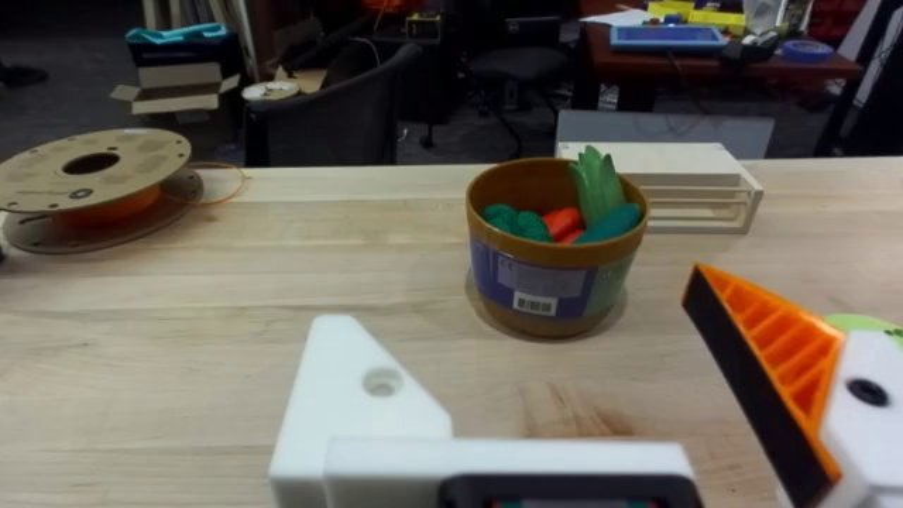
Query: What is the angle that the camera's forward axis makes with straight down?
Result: 54 degrees.
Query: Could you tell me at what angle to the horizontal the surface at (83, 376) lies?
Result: 0 degrees.
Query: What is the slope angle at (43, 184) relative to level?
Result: 1 degree.
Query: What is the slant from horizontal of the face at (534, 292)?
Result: 86 degrees.
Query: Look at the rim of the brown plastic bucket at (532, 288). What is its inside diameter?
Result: 5.1 in.
